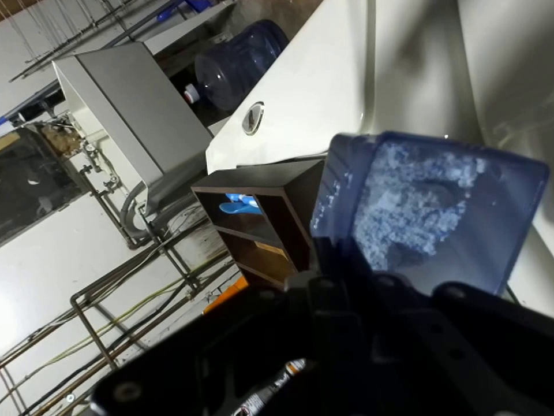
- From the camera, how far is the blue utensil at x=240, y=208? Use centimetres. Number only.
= 57.4
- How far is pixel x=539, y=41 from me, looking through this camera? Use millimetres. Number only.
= 206
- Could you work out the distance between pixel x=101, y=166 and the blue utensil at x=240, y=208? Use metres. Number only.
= 2.295
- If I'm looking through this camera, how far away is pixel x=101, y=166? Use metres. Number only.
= 2.600
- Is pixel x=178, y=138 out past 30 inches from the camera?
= Yes.
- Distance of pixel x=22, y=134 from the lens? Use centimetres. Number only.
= 259.9
